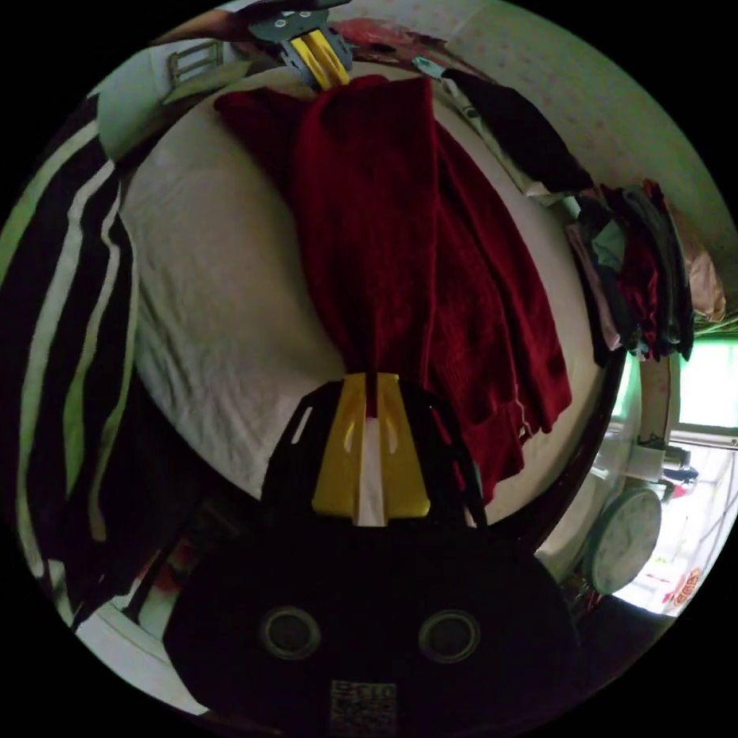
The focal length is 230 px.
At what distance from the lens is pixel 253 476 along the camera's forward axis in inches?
8.01

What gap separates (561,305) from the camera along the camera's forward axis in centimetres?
33.4

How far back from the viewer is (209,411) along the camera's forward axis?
191 mm

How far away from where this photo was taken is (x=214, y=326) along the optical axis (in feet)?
0.624

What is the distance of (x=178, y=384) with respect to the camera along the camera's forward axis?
0.180 metres

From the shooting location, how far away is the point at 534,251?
317 mm

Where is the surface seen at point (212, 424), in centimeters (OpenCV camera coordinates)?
(-15.9, 5.5, 19.2)

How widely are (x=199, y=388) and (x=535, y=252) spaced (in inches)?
21.50

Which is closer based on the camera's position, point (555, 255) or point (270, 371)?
point (270, 371)

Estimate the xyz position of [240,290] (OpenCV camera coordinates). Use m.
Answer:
(-0.127, -0.079, 0.196)

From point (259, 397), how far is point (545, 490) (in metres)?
0.525

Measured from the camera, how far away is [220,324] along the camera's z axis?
192 mm

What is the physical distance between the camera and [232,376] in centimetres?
19.6

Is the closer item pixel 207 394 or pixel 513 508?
pixel 207 394

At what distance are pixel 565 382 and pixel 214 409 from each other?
1.550 ft

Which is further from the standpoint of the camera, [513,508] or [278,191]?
[513,508]

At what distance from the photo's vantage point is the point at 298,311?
0.689ft

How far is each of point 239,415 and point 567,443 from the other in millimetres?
574

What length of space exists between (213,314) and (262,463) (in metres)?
0.159

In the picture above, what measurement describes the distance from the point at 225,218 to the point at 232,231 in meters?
0.022

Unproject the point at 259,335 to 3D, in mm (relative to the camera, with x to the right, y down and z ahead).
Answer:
(-106, -33, 202)
